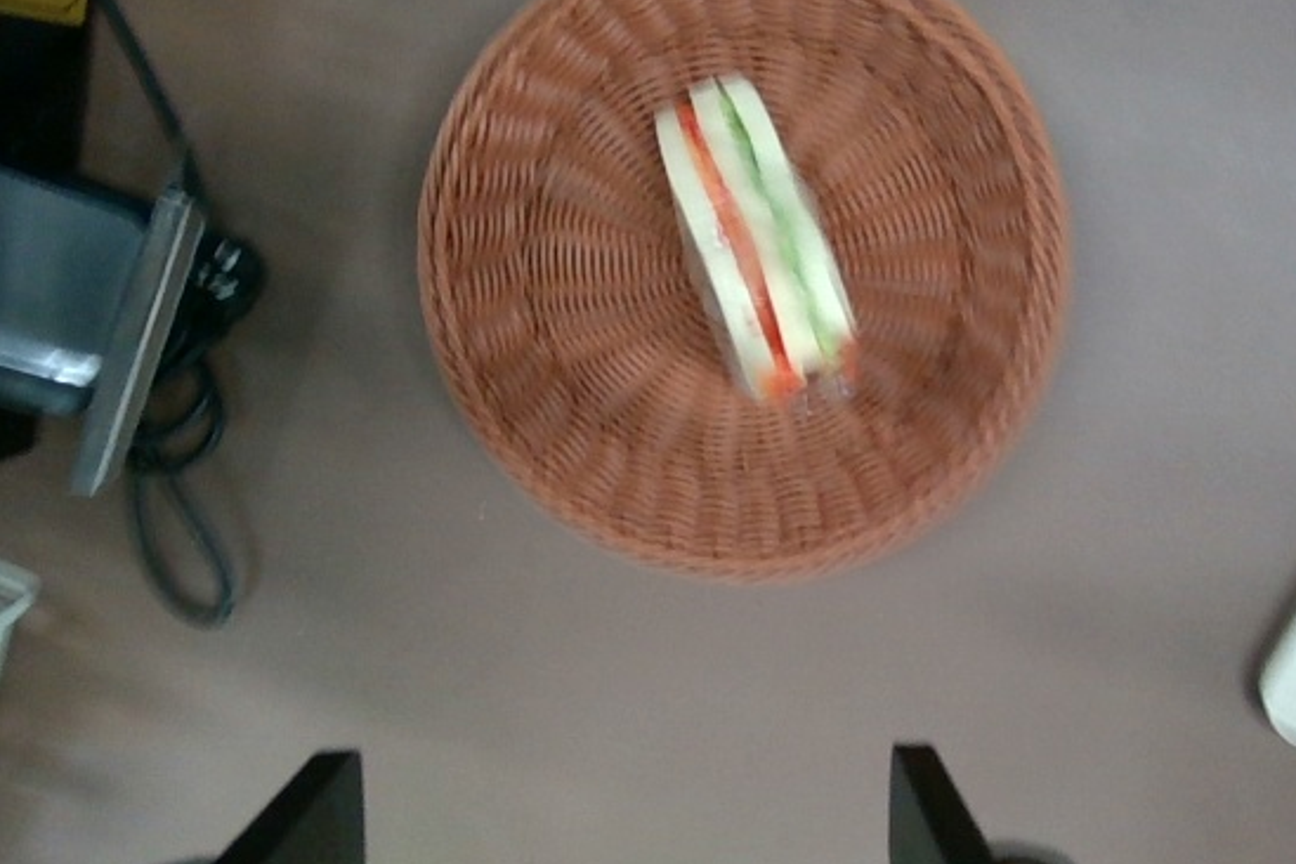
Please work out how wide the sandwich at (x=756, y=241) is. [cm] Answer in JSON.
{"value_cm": 5.4}
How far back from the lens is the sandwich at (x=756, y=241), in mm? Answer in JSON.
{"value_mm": 367}
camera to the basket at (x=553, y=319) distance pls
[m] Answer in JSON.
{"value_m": 0.461}
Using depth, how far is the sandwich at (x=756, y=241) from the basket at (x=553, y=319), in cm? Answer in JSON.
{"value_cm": 14.1}
